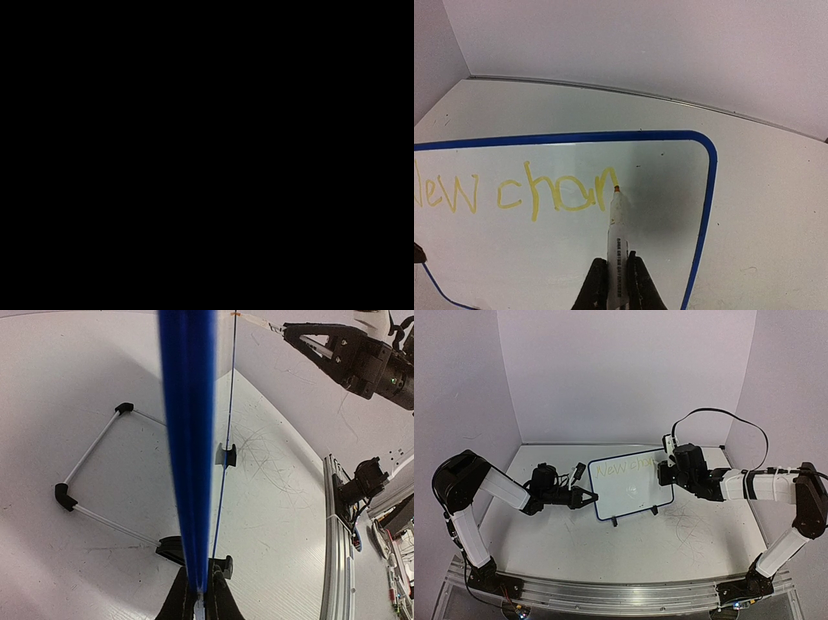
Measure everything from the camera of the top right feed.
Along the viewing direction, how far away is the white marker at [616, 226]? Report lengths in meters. 0.104m
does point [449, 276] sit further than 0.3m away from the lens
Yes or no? no
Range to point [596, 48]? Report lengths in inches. 18.0in
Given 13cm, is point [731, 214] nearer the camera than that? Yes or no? no
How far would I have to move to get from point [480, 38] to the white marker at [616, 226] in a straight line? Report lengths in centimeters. 70.4cm
